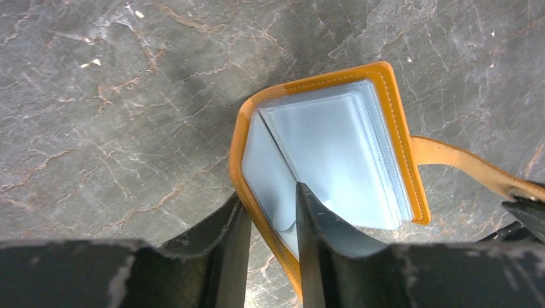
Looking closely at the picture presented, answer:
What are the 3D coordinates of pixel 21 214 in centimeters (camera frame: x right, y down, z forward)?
(-14.1, 3.3, 15.2)

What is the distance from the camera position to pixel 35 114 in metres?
0.136

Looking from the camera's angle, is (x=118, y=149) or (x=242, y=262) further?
(x=118, y=149)

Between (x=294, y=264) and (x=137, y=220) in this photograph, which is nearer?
(x=294, y=264)

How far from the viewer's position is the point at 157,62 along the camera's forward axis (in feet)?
0.470

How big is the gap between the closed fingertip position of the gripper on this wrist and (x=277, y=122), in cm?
3.6

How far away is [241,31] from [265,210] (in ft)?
0.316

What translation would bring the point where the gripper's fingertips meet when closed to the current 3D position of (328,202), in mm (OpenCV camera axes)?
(32, 9, 13)

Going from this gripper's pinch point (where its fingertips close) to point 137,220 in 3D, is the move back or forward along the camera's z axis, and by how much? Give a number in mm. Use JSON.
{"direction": "forward", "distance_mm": 24}

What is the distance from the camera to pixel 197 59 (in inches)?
5.85

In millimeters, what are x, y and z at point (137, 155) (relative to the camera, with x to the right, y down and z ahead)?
(-80, 0, 158)

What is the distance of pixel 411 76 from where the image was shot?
193 millimetres

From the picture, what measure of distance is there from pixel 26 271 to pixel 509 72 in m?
0.296

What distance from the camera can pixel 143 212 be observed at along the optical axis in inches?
6.80

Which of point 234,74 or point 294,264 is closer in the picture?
point 294,264

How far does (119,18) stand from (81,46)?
22mm

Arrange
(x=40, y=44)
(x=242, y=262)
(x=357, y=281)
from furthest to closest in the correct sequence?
(x=40, y=44) → (x=242, y=262) → (x=357, y=281)

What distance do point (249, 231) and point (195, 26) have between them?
10.7 cm

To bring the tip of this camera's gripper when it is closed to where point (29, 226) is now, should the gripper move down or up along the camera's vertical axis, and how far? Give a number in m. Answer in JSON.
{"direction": "down", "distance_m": 0.022}

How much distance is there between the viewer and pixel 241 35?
0.150m

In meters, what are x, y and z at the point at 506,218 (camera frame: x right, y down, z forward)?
(0.250, 0.070, 0.300)

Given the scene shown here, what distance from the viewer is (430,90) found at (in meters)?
0.203

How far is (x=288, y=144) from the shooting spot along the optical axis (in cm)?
15.0

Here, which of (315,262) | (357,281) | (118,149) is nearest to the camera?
(357,281)

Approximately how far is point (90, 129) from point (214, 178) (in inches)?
2.87

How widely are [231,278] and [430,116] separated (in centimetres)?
19.9

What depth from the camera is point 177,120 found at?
15.8cm
